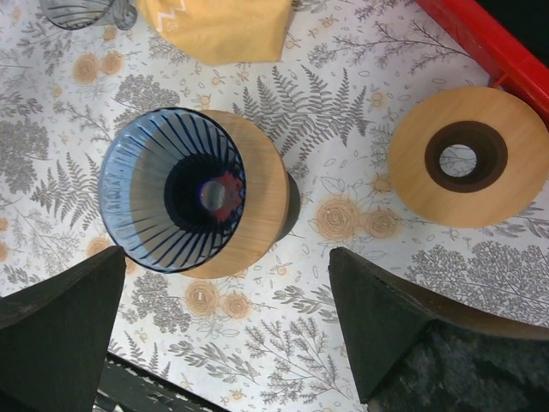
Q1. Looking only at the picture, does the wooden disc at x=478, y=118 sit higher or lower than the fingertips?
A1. Higher

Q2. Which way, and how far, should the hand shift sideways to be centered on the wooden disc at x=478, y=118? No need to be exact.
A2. Right 21 cm

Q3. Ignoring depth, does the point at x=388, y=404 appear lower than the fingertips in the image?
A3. Yes

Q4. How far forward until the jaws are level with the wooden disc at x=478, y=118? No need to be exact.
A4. 17 cm

